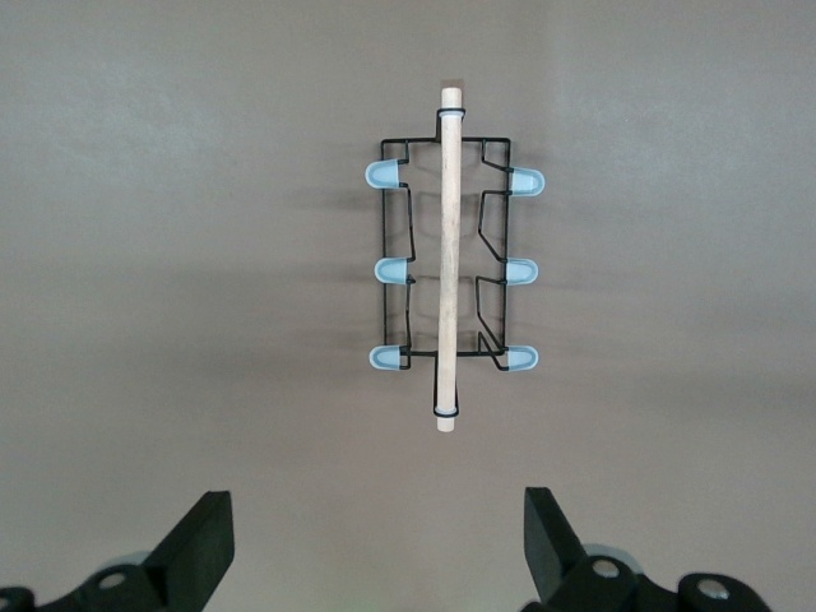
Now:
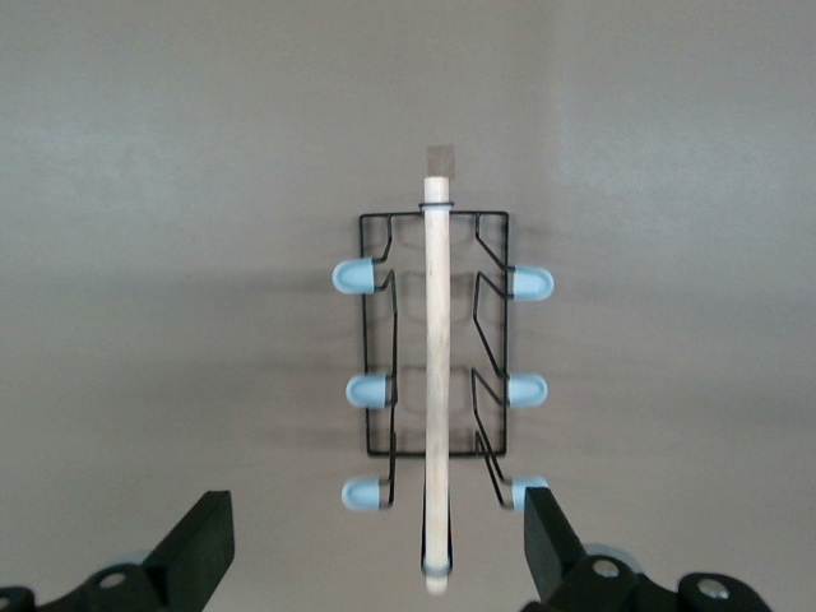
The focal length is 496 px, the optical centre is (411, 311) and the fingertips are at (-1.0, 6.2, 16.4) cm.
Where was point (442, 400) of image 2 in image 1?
[453, 271]
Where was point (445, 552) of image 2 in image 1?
[453, 400]
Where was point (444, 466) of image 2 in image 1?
[453, 327]
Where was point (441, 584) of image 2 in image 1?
[449, 425]
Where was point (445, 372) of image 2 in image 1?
[456, 249]
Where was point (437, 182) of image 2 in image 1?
[453, 92]
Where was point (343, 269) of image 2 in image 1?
[374, 168]
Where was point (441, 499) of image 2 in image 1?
[451, 354]
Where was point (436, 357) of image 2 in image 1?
[449, 236]
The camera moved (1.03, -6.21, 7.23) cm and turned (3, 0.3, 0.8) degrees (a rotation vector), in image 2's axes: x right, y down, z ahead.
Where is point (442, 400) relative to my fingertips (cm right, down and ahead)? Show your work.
In image 1: (453, 271)
Lens distortion: small
With the camera's turn undone = (453, 271) rotated by (-3, -0.3, -0.8) degrees = (450, 297)
Disparity in y = 297 - 400 = -103 px
Pixels from centre = 297 - 311 = -14 px
Depth = (focal length × move down - pixels from centre × move ahead) / disparity = (496 × (-6.21) - (-14) × 7.23) / (-103) = (-3080.16 - (-101.22)) / (-103) = -2978.94 / (-103) = 28.9 cm
Right of the camera = (x - centre x) × depth / focal length = (442 - 411) × 28.9 / 496 = 1.8 cm
Down from the camera = (y - centre y) × depth / focal length = (400 - 311) × 28.9 / 496 = 5.2 cm
Offset = (right, down, depth) - fingertips = (1.8, 5.2, 28.9) - (-1.0, 6.2, 16.4) = (2.8, -1.0, 12.5) cm
Between the fingers? no
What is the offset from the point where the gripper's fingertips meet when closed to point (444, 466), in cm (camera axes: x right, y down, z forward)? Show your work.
In image 1: (453, 327)
Lens distortion: small
With the camera's turn undone = (453, 327) rotated by (-3, -0.3, -0.8) degrees = (451, 352)
Disparity in y = 352 - 466 = -114 px
Pixels from centre = 352 - 311 = 41 px
Depth = (focal length × move down - pixels from centre × move ahead) / disparity = (496 × (-6.21) - 41 × 7.23) / (-114) = (-3080.16 - 296.43) / (-114) = -3376.59 / (-114) = 29.6 cm
Right of the camera = (x - centre x) × depth / focal length = (444 - 411) × 29.6 / 496 = 2.0 cm
Down from the camera = (y - centre y) × depth / focal length = (466 - 311) × 29.6 / 496 = 9.2 cm
Offset = (right, down, depth) - fingertips = (2.0, 9.2, 29.6) - (-1.0, 6.2, 16.4) = (3.0, 3.0, 13.2) cm
Between the fingers? no
